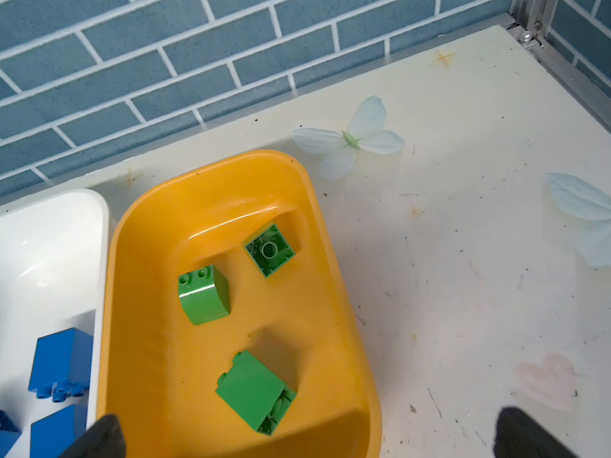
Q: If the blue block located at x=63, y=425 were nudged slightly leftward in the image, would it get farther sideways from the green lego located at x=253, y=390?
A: Yes.
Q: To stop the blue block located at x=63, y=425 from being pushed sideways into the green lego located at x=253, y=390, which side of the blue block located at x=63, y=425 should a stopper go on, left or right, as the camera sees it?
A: Right.
